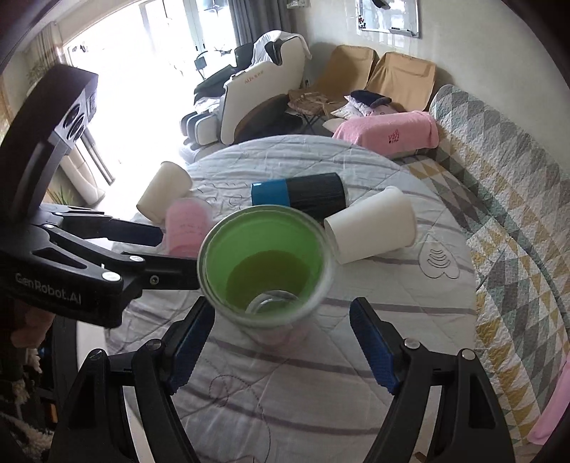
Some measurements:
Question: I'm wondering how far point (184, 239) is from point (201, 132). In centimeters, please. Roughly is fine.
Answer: 158 centimeters

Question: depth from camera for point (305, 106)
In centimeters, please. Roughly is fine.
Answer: 145 centimeters

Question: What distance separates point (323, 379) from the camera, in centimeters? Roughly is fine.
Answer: 17 centimeters

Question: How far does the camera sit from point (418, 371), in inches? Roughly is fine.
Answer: 2 inches

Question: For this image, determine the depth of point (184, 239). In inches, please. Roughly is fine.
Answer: 9 inches

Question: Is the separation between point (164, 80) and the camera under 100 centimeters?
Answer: no

